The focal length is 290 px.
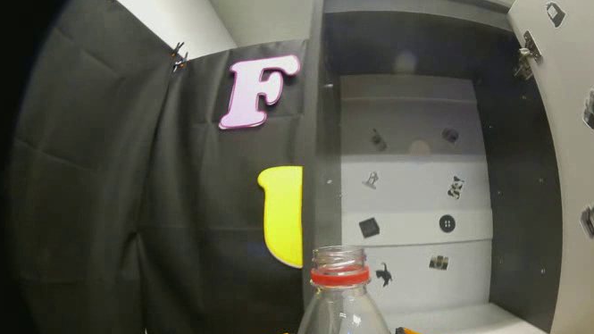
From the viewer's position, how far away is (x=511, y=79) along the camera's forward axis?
0.386m

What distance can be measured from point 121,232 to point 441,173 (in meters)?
1.123

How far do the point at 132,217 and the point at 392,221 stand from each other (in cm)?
100.3

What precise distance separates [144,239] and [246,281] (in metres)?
0.493

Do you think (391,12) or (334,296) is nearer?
(334,296)

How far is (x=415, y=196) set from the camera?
560mm

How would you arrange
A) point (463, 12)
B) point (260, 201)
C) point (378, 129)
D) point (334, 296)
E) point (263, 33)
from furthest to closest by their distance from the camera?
point (263, 33)
point (260, 201)
point (378, 129)
point (463, 12)
point (334, 296)

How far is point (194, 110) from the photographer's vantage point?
112.0 centimetres

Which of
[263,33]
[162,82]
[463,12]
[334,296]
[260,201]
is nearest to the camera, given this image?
[334,296]

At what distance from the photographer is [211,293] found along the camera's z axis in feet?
2.754

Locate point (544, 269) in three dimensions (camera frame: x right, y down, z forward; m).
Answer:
(0.368, 0.168, 0.278)

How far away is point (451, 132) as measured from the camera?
58.3cm

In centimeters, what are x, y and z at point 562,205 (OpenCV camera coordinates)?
(35.5, 4.9, 25.5)

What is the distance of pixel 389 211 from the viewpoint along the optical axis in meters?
0.562

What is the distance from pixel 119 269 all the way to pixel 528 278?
124.3 centimetres

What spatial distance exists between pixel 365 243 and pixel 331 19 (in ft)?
1.639

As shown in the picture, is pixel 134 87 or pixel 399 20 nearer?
pixel 399 20

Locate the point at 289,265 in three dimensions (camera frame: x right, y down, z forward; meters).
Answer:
(-0.027, 0.321, 0.776)

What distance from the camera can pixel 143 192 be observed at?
108.6 centimetres

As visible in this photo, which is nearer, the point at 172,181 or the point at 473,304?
the point at 473,304

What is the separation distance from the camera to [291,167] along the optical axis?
881mm

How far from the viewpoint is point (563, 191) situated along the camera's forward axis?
25.4 centimetres

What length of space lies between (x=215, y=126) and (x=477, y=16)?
93.4cm
